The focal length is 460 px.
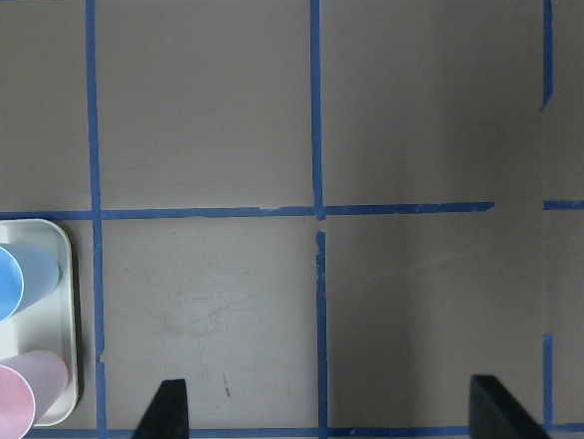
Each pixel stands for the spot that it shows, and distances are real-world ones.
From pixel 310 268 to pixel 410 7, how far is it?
294mm

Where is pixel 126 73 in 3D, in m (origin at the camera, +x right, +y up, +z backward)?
(-0.176, 0.156, -0.491)

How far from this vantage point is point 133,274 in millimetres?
496

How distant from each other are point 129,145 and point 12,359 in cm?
24.1

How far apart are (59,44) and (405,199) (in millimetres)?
404

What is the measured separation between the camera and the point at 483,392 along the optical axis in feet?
0.444

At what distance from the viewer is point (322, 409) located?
1.626ft

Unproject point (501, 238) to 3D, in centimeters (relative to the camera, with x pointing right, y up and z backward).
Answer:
(22.2, -2.0, -48.9)

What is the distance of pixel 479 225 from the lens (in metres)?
0.489

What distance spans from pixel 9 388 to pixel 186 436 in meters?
0.429

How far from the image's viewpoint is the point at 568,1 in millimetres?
483

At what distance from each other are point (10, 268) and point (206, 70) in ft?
0.962

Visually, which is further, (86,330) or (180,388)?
(86,330)

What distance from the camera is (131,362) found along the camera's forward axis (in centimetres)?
49.8

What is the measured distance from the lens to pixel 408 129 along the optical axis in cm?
48.8

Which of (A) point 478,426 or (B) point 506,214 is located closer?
(A) point 478,426

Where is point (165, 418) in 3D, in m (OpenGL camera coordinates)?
(-0.034, -0.053, -0.122)

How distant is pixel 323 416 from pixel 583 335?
0.951 ft

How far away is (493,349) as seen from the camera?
492 millimetres

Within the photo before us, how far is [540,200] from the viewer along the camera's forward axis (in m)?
0.488

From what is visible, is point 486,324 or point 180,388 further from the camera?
point 486,324
